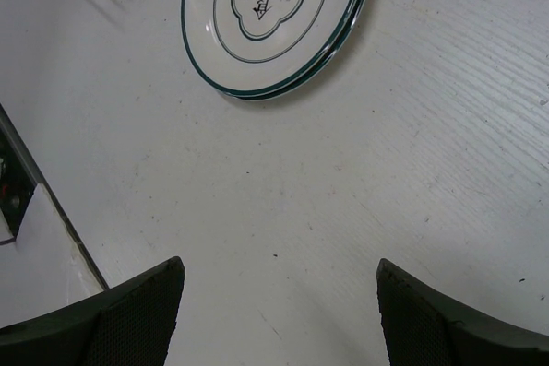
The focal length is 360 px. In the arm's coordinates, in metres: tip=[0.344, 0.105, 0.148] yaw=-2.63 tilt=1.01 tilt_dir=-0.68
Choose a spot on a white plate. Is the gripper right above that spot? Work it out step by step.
White plate: at (250, 48)
Where the gripper would land: (380, 251)
Offset right in the image ≈ -0.109 m
Offset up in the image ≈ 0.174 m
Image right, in the arm's axes = (cos(yaw), sin(yaw)) = (cos(-2.63), sin(-2.63)) = (-0.872, -0.490)
Image up, in the arm's axes = (-sin(yaw), cos(yaw)) = (0.490, -0.872)
Move = offset right · image right + offset up · image up = -0.109 · (-0.872, -0.490) + 0.174 · (0.490, -0.872) = (0.180, -0.098) m
Goal = tip + move = (0.344, 0.105) + (0.180, -0.098) = (0.524, 0.007) m
Distance to move = √(0.180² + (-0.098)²) = 0.205 m
Lined up (within 0.02 m)? 0.205 ≥ 0.02, so no
